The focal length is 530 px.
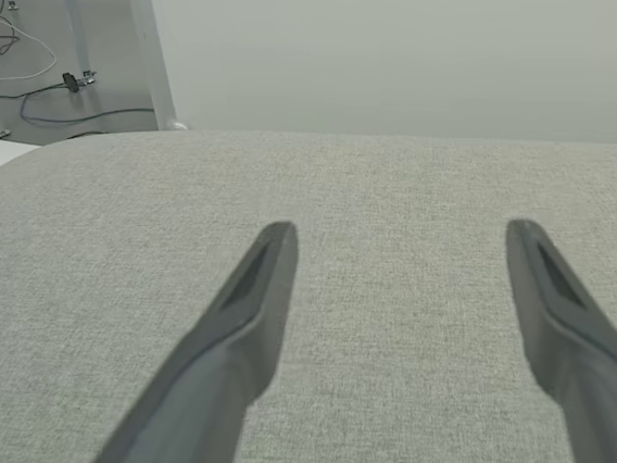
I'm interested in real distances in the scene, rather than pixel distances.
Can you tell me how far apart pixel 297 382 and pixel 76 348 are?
0.11 metres

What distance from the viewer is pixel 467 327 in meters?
0.25

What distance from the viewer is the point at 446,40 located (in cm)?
60.1

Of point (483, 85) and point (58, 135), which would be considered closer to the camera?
point (483, 85)

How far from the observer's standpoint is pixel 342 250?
30.7 cm

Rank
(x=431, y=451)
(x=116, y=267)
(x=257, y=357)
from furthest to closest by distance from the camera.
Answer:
(x=116, y=267), (x=431, y=451), (x=257, y=357)

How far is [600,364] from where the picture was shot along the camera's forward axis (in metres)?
0.07

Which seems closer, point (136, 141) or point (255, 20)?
point (136, 141)

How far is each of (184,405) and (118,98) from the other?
157.0 centimetres

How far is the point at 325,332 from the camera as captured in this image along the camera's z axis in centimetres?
26.0

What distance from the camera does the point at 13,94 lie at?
1.56 meters

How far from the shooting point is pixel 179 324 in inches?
10.77

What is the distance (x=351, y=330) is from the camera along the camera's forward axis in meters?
0.26

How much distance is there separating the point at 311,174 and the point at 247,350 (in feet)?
1.02

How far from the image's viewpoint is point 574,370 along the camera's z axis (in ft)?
0.24

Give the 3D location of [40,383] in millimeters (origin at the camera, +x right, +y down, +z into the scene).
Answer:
(-119, 67, 255)

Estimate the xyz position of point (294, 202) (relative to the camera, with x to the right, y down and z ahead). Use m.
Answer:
(-0.008, -0.019, 0.351)

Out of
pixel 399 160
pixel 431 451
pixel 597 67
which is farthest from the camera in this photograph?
pixel 597 67

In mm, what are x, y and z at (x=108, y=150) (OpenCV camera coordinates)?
(-162, -67, 453)

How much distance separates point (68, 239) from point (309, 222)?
147 millimetres

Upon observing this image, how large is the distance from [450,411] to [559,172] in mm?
228

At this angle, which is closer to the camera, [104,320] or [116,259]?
[104,320]

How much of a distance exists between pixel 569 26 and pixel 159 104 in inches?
21.09
